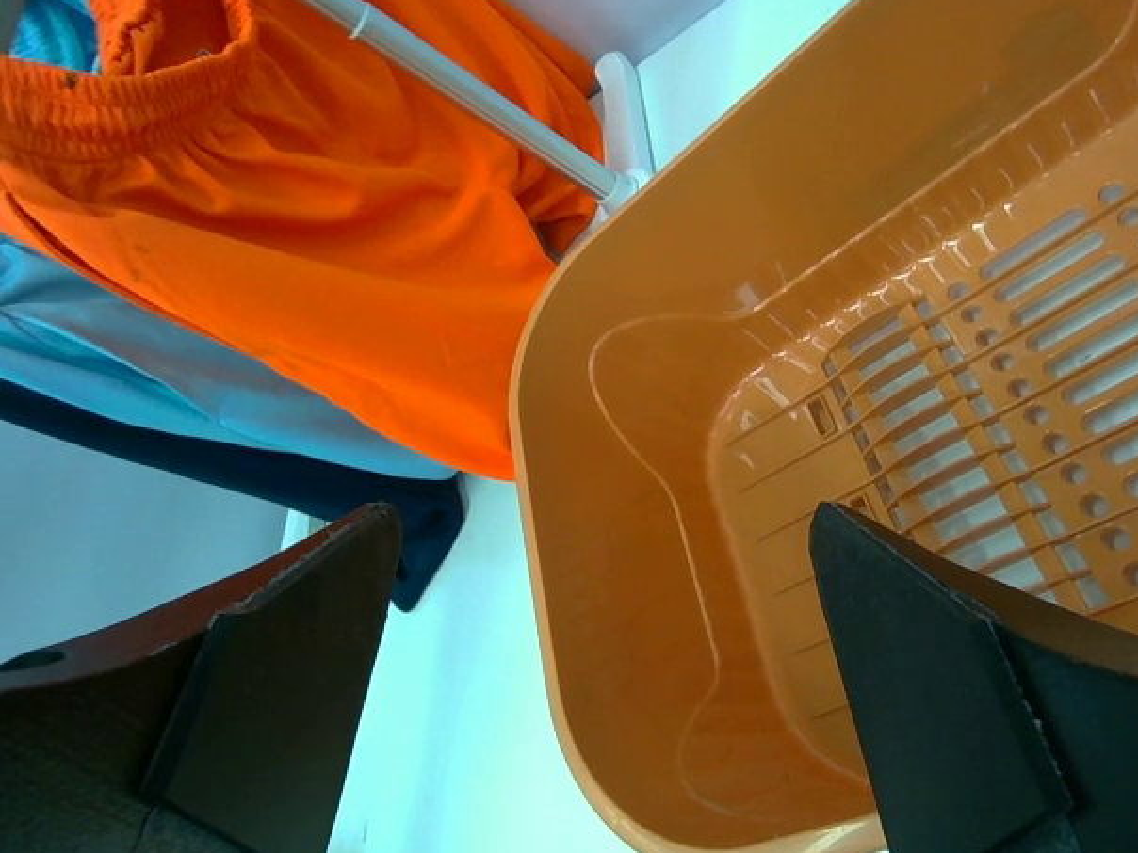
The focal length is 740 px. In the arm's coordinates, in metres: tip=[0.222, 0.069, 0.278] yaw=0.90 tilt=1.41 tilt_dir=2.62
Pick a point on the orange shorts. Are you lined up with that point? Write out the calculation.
Orange shorts: pixel (253, 177)
Going straight down, the gripper lands at: (1011, 659)
Error right in the picture ≈ -0.272 m
Error up in the picture ≈ 0.275 m
Picture right, in the arm's axes = (cos(yaw), sin(yaw)) = (cos(0.90), sin(0.90)) = (0.622, 0.783)
Picture up, in the arm's axes = (-sin(yaw), cos(yaw)) = (-0.783, 0.622)
Move = error right × picture right + error up × picture up = -0.272 × (0.622, 0.783) + 0.275 × (-0.783, 0.622) = (-0.385, -0.042) m
Goal = tip + move = (0.222, 0.069) + (-0.385, -0.042) = (-0.163, 0.027) m
Distance to move = √((-0.385)² + (-0.042)²) = 0.387 m
Lined up (within 0.02 m)? 0.387 ≥ 0.02, so no
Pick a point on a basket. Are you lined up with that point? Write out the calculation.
Basket: pixel (907, 298)
Going straight down, the gripper lands at: (1011, 659)
Error right in the picture ≈ -0.004 m
Error up in the picture ≈ 0.184 m
Picture right, in the arm's axes = (cos(yaw), sin(yaw)) = (cos(0.90), sin(0.90)) = (0.622, 0.783)
Picture up, in the arm's axes = (-sin(yaw), cos(yaw)) = (-0.783, 0.622)
Move = error right × picture right + error up × picture up = -0.004 × (0.622, 0.783) + 0.184 × (-0.783, 0.622) = (-0.147, 0.111) m
Goal = tip + move = (0.222, 0.069) + (-0.147, 0.111) = (0.075, 0.180) m
Distance to move = √((-0.147)² + 0.111²) = 0.184 m
Lined up (within 0.02 m)? 0.184 ≥ 0.02, so no
